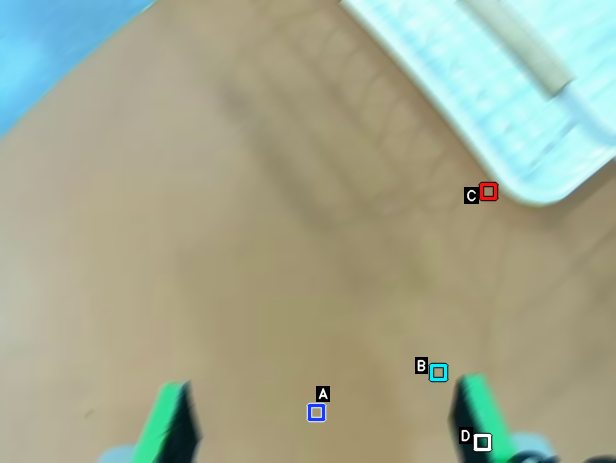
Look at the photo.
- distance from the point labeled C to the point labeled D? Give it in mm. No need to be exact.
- 211 millimetres
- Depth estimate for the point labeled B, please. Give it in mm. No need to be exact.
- 272 millimetres
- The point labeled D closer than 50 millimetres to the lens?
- no
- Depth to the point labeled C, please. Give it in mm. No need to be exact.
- 286 millimetres
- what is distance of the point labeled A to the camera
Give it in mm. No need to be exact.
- 279 millimetres
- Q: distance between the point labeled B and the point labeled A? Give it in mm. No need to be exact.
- 80 millimetres
